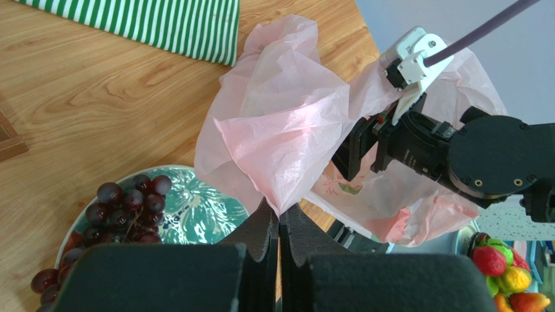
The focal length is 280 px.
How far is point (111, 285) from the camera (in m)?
0.03
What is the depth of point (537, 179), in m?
0.18
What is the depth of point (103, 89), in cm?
32.0
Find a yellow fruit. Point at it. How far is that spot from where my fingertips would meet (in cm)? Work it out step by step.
Where the fingertips would meet: at (280, 194), depth ≈ 14.9 cm
Yellow fruit: at (513, 281), depth ≈ 71.3 cm
Ahead = object depth - fingertip depth = 71.3 - 14.9 = 56.4 cm
Right of the fingertips ≈ 59.5 cm
Down from the fingertips ≈ 29.5 cm
Straight-line distance = √(ahead² + right² + down²) = √(56.4² + 59.5² + 29.5²) = 87.1 cm
